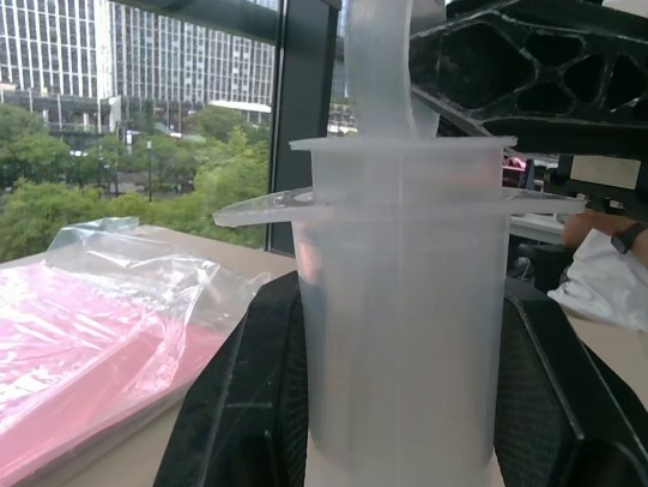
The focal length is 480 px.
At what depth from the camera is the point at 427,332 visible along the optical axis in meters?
0.073

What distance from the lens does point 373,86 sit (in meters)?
0.072

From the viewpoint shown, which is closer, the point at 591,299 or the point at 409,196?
the point at 409,196

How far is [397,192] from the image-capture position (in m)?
0.069

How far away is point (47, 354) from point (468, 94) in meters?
0.331

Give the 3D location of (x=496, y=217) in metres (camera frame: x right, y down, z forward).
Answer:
(0.026, -0.004, 0.071)

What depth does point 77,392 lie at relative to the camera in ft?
0.931

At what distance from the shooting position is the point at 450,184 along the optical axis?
69mm

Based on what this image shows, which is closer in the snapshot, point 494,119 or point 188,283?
point 494,119

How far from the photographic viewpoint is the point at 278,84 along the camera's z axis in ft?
3.384

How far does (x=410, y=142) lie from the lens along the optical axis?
0.223ft

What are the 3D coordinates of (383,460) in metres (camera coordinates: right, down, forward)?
(0.010, 0.037, 0.080)

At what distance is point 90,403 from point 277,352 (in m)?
0.260

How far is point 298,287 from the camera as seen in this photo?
8.6 centimetres

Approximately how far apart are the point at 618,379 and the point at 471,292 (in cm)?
2.3

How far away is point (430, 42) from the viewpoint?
3.00 inches

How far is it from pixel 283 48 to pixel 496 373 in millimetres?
1032

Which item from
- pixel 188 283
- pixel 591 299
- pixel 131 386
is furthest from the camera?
pixel 591 299

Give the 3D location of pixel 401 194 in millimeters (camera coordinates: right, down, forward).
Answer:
(11, -7, 69)

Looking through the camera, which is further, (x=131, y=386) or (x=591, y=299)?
(x=591, y=299)

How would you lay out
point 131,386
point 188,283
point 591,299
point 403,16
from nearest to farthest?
point 403,16 → point 131,386 → point 188,283 → point 591,299

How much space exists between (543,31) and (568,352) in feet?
0.174
